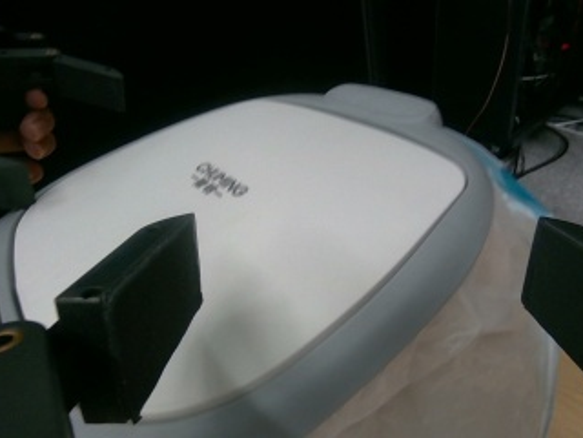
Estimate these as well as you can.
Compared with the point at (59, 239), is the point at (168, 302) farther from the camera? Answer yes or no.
no
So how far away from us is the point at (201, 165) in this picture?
17.8 centimetres
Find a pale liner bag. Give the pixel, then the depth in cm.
(474, 364), 12.8 centimetres
